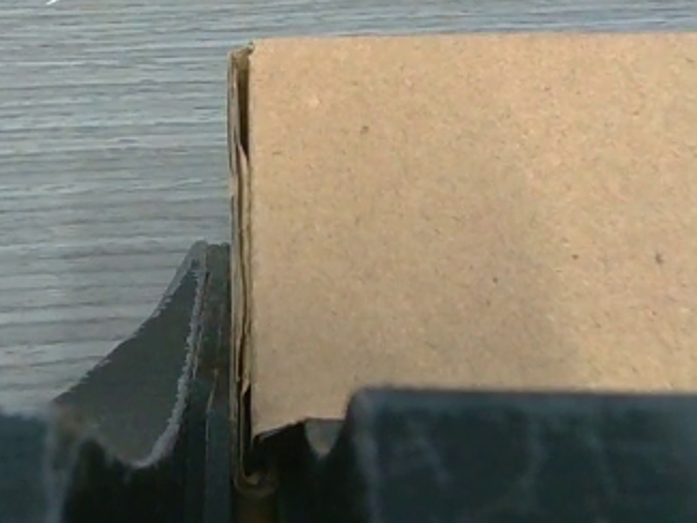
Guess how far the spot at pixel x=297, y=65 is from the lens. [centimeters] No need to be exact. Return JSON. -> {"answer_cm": 10}
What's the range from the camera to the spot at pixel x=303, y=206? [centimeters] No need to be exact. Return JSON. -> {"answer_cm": 9}
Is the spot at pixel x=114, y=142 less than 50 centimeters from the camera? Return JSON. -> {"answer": true}
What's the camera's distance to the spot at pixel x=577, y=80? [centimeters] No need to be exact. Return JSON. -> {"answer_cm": 10}
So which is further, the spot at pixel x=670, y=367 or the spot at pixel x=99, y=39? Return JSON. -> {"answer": "spot at pixel x=99, y=39"}
